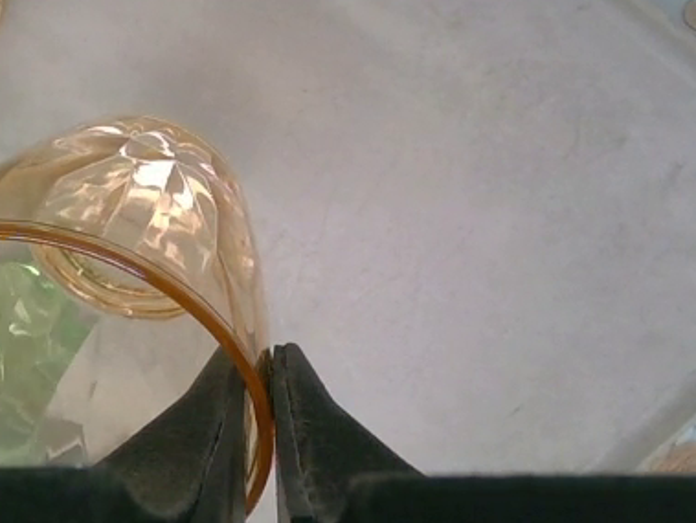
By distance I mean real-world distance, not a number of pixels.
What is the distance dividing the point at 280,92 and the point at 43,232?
146 mm

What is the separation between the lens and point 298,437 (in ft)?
0.301

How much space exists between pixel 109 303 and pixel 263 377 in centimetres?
10.8

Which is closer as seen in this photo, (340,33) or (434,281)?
(340,33)

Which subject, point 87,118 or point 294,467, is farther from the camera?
point 87,118

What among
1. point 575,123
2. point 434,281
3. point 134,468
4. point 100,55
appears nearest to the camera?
point 134,468

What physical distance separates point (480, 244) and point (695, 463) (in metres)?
0.147

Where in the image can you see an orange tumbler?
(101,250)

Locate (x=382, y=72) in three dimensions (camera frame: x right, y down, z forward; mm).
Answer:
(11, -64, 248)

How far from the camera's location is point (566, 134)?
26.1cm

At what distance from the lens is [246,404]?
10.4 centimetres

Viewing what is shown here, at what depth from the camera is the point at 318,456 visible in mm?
85

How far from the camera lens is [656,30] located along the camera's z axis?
0.812 feet

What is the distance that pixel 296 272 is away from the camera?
27.7cm

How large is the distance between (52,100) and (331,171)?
0.334ft

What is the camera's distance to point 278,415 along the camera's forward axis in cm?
10.0

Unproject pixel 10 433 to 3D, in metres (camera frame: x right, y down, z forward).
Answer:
(-0.083, 0.043, 0.169)

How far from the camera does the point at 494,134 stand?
25.9 cm
